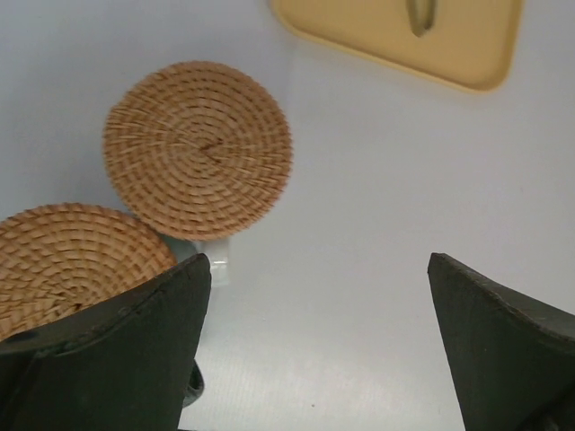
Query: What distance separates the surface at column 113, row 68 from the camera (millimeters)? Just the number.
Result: 298
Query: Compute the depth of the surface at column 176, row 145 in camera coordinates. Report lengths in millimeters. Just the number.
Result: 214
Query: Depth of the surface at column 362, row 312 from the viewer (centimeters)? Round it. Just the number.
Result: 33
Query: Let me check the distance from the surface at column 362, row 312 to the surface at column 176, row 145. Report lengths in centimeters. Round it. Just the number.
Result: 21
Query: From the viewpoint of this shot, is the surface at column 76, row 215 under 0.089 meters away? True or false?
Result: False
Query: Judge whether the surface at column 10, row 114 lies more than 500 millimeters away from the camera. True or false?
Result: False
